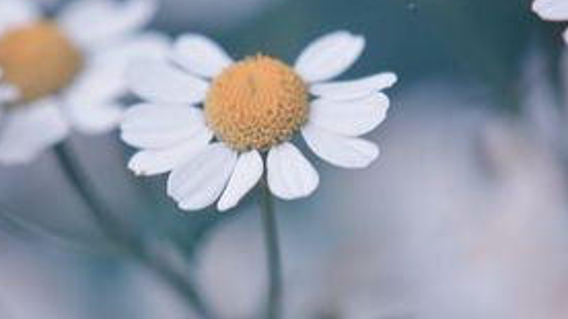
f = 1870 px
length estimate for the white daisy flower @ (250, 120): 20 mm.
